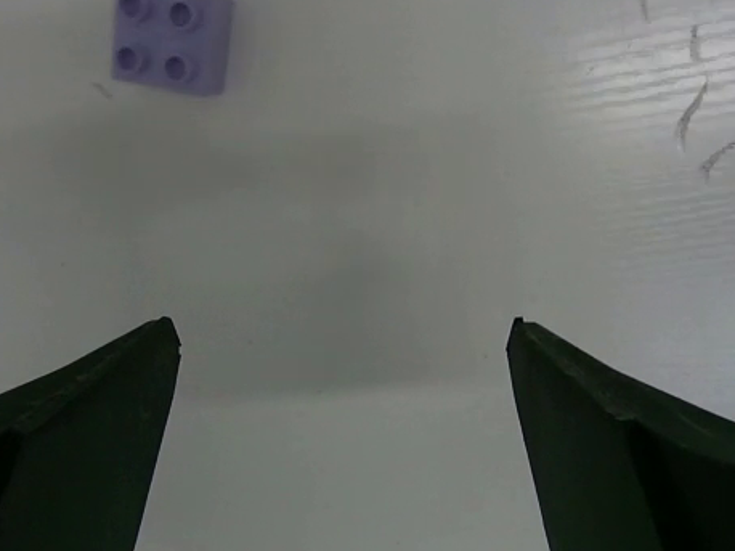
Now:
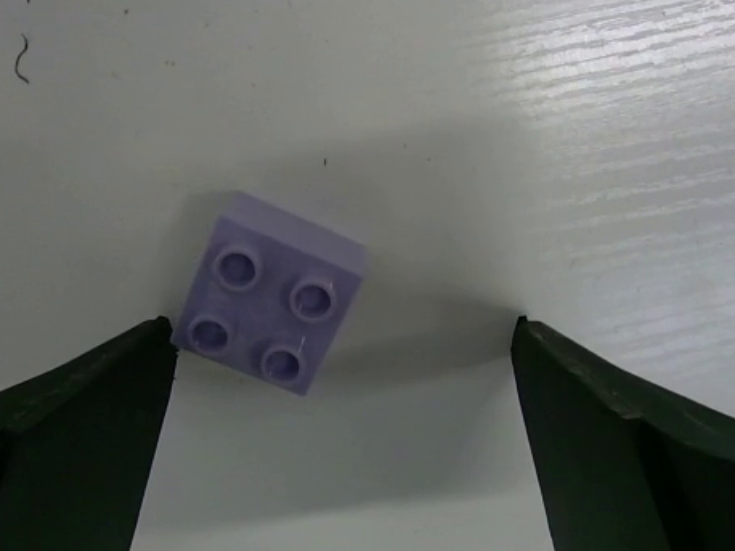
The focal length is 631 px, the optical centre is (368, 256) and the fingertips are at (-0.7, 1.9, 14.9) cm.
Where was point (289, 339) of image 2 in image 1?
[173, 47]
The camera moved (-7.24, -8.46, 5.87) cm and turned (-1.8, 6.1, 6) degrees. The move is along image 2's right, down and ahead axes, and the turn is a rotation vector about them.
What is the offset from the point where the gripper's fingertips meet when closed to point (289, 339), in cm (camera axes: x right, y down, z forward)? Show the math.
Same point in image 1: (173, 47)
Lens distortion: small
Corrected for the turn = (173, 47) rotated by (1.8, -6.1, -6) degrees = (71, 42)
Disparity in y = 42 − 339 = -297 px
Pixels from centre = 42 − 256 = -214 px
Depth = (focal length × move down − pixels from centre × move ahead) / disparity = (631 × (-8.46) − (-214) × 5.87) / (-297) = (-5338.26 − (-1256.18)) / (-297) = -4082.08 / (-297) = 13.7 cm
Right of the camera = (x − centre x) × depth / focal length = (289 − 368) × 13.7 / 631 = -1.7 cm
Down from the camera = (y − centre y) × depth / focal length = (339 − 256) × 13.7 / 631 = 1.8 cm
From the fingertips = (right, down, depth) − fingertips = (-1.7, 1.8, 13.7) − (-0.7, 1.9, 14.9) = (-1.0, -0.1, -1.2) cm
Would the fingertips close on that exact spot? yes
